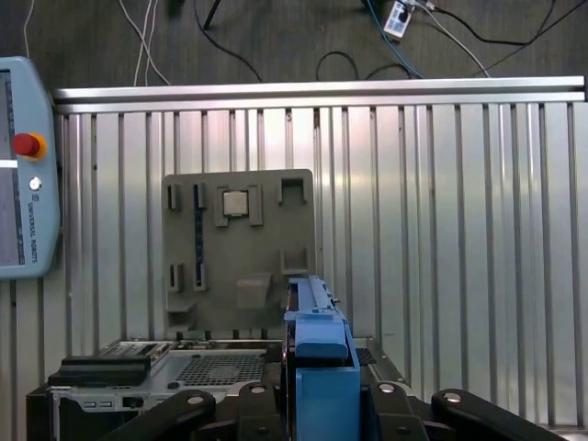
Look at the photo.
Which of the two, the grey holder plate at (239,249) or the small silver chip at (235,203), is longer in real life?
grey holder plate
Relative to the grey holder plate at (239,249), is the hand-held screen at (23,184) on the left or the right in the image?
left
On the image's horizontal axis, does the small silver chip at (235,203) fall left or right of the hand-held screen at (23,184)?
right
